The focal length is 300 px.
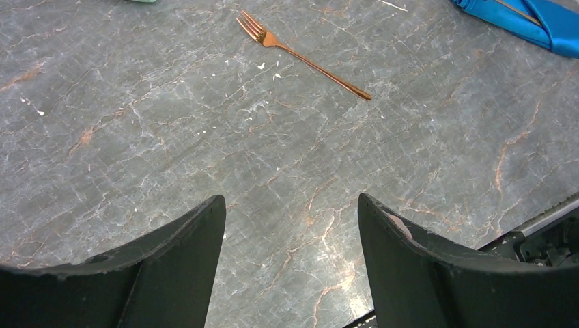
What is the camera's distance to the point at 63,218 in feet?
1.07

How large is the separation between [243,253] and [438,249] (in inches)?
11.92

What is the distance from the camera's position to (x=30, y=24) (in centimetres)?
35.4

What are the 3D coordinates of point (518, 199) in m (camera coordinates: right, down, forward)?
(0.337, 0.052, 0.439)

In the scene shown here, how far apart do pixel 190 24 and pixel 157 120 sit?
13.9cm

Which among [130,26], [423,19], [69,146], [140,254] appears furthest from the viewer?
[423,19]

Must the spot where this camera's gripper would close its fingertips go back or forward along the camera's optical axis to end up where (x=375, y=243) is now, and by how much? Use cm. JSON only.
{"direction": "back", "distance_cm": 3.3}

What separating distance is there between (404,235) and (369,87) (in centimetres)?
36.6

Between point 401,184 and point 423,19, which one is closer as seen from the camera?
point 401,184

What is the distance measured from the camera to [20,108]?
336 mm

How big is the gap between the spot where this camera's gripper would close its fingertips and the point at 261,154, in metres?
0.24

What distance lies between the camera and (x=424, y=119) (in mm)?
433

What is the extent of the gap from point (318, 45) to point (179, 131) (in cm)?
22.7

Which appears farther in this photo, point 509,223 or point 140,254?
point 509,223

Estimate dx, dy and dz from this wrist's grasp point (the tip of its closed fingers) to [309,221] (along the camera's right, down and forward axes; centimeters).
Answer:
(2.2, 5.3, 22.6)

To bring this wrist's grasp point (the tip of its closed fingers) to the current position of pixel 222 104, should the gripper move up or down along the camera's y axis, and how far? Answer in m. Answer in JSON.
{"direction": "up", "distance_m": 0.097}

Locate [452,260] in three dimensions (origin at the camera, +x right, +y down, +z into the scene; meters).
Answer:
(0.037, 0.023, 0.069)

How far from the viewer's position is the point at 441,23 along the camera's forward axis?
47.0 cm

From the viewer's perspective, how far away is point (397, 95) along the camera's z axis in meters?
0.43

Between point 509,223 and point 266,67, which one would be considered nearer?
point 266,67

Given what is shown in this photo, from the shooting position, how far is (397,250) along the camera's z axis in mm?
93

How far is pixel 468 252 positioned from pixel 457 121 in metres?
0.42

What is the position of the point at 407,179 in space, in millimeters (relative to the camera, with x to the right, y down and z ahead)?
(158, 20, 411)

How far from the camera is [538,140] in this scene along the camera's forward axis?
1.526 feet

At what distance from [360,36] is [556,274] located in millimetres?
452

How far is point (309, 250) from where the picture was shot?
36.9cm

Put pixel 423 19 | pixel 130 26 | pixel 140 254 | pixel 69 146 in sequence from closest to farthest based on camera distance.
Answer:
pixel 140 254
pixel 69 146
pixel 130 26
pixel 423 19
